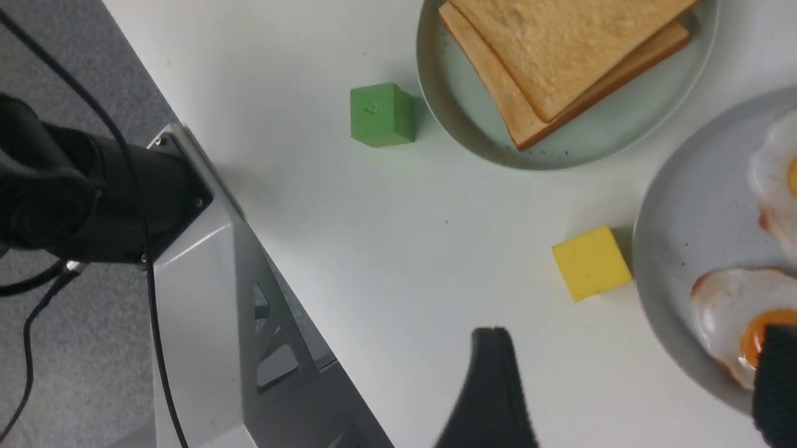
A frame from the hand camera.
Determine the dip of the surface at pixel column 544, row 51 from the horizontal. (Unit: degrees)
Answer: 5
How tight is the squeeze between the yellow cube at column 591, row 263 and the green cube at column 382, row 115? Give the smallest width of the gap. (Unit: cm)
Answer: 13.0
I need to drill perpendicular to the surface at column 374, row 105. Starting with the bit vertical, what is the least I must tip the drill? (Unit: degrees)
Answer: 2
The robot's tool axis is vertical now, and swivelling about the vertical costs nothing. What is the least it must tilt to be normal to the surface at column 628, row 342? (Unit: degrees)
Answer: 0
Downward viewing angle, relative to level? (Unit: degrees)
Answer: 65
